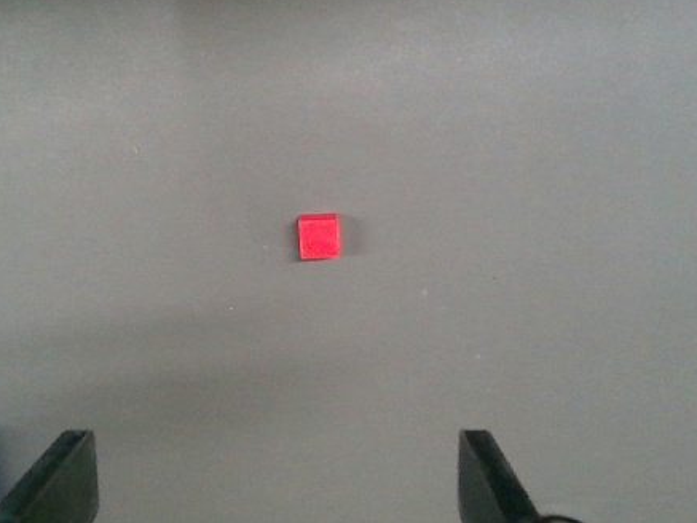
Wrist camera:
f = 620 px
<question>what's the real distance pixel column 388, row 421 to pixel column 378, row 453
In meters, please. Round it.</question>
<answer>0.04 m</answer>
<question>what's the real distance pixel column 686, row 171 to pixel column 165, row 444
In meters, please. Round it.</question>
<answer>0.58 m</answer>
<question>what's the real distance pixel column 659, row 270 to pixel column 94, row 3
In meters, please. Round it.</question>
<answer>0.59 m</answer>
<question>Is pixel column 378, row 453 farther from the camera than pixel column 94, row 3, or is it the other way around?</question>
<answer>pixel column 378, row 453</answer>
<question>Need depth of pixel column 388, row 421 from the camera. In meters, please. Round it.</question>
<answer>0.64 m</answer>
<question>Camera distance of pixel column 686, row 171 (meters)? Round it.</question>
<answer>0.61 m</answer>
